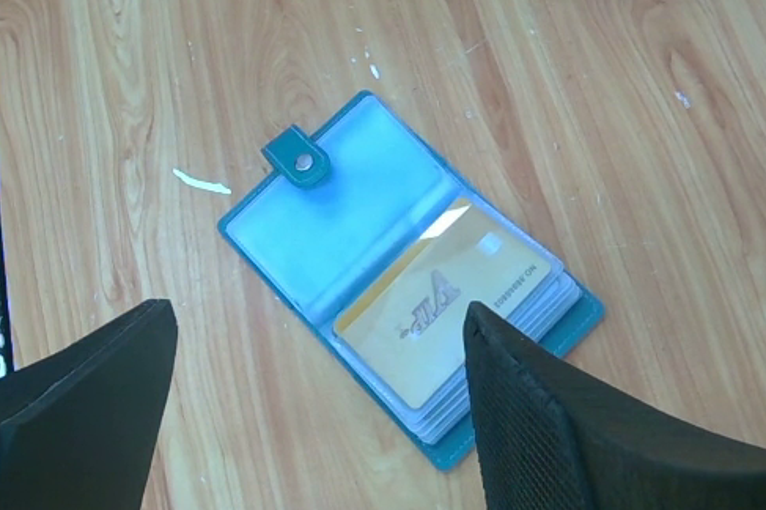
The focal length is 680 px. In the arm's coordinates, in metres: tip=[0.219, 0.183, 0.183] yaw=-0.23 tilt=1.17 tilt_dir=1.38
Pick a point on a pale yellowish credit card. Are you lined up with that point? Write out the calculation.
Pale yellowish credit card: pixel (467, 263)
Where the gripper would land, going straight down: (357, 378)
Error right in the picture ≈ 0.050 m
Error up in the picture ≈ 0.049 m
Picture right, in the arm's axes = (cos(yaw), sin(yaw)) = (cos(-0.23), sin(-0.23)) = (0.974, -0.228)
Picture up, in the arm's axes = (-sin(yaw), cos(yaw)) = (0.228, 0.974)
Move = error right · picture right + error up · picture up = 0.050 · (0.974, -0.228) + 0.049 · (0.228, 0.974) = (0.060, 0.036) m
New position = tip + move = (0.219, 0.183) + (0.060, 0.036) = (0.279, 0.219) m
Length of the move = √(0.060² + 0.036²) = 0.070 m
Lined up (within 0.02 m)? 0.070 ≥ 0.02, so no
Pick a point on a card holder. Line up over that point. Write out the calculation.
Card holder: pixel (360, 186)
Where the gripper would land, going straight down: (357, 378)
Error right in the picture ≈ 0.003 m
Error up in the picture ≈ 0.089 m
Picture right, in the arm's axes = (cos(yaw), sin(yaw)) = (cos(-0.23), sin(-0.23)) = (0.974, -0.228)
Picture up, in the arm's axes = (-sin(yaw), cos(yaw)) = (0.228, 0.974)
Move = error right · picture right + error up · picture up = 0.003 · (0.974, -0.228) + 0.089 · (0.228, 0.974) = (0.023, 0.086) m
New position = tip + move = (0.219, 0.183) + (0.023, 0.086) = (0.242, 0.269) m
Length of the move = √(0.023² + 0.086²) = 0.089 m
Lined up before the move (within 0.02 m)? 0.089 ≥ 0.02, so no
